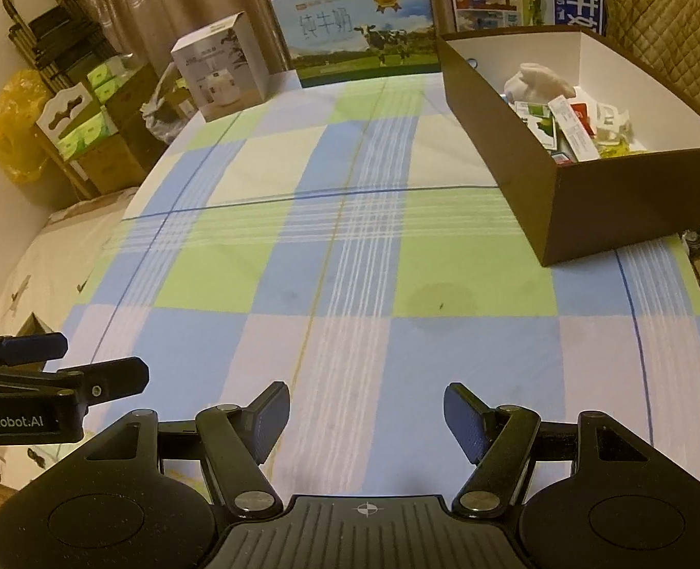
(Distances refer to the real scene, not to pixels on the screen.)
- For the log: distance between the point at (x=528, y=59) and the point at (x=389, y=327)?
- Roughly 46.1 cm.
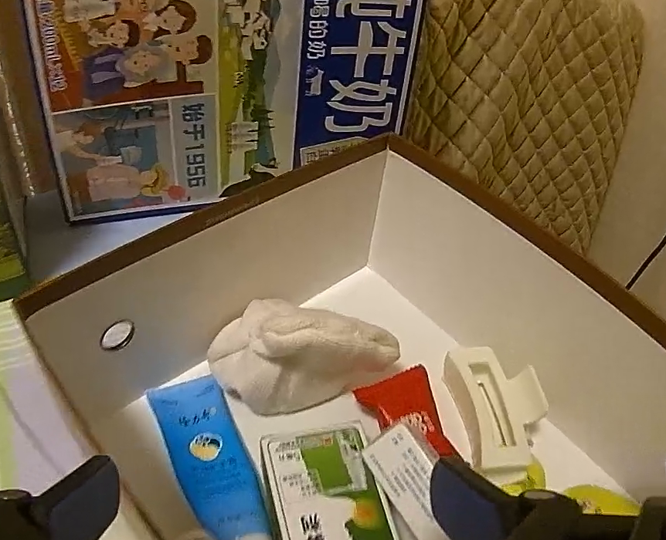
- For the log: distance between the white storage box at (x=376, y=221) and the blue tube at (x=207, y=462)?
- Roughly 19.7 cm.
